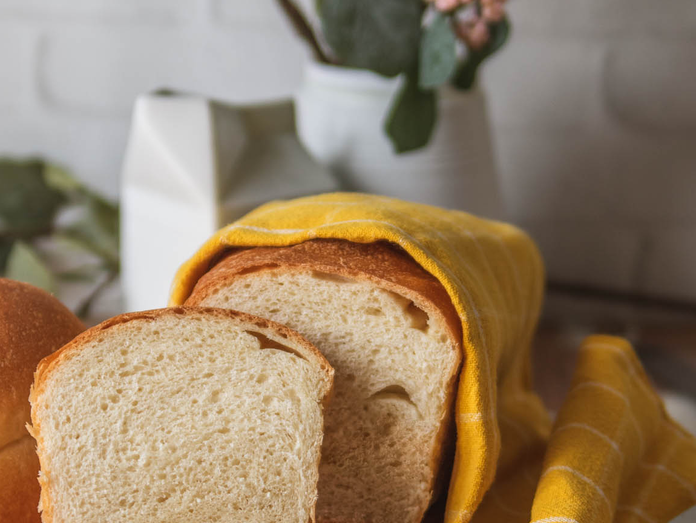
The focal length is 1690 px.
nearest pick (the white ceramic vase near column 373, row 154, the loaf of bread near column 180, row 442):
The loaf of bread.
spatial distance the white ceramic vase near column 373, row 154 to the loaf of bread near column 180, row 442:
11.1 in.
